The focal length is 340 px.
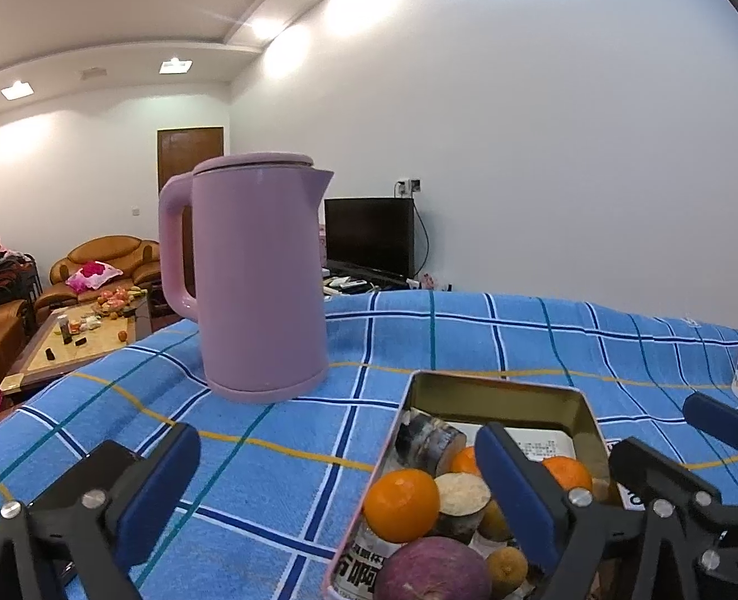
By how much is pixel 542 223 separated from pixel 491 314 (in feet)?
3.91

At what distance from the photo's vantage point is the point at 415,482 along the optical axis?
143mm

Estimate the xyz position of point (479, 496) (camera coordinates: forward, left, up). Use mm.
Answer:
(153, -62, -102)

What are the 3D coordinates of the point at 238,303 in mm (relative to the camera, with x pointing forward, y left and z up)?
(283, 113, -2)

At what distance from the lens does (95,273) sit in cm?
247.0

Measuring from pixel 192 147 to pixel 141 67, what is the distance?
4.345 feet

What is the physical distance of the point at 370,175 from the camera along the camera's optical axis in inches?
83.34

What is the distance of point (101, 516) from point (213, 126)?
4728 millimetres

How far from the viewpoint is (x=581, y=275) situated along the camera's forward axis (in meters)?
1.26

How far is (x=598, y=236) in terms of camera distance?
1.17 meters

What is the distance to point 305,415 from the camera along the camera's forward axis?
284mm

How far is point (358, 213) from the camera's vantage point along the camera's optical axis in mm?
2057

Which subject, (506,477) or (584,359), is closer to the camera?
(506,477)

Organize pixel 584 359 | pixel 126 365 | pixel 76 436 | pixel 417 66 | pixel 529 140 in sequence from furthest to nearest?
pixel 417 66 > pixel 529 140 > pixel 584 359 > pixel 126 365 > pixel 76 436

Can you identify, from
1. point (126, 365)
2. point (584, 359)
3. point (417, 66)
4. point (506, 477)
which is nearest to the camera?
point (506, 477)

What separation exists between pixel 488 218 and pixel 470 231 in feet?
0.40

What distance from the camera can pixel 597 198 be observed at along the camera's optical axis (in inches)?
44.92

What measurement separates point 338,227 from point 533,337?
1959mm

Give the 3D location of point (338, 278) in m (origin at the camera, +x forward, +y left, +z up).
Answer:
(2.188, 0.194, 0.138)

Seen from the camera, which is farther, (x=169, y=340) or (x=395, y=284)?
(x=395, y=284)

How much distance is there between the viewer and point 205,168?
0.840 ft

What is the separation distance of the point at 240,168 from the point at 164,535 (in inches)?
10.87

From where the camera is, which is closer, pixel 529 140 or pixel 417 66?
pixel 529 140
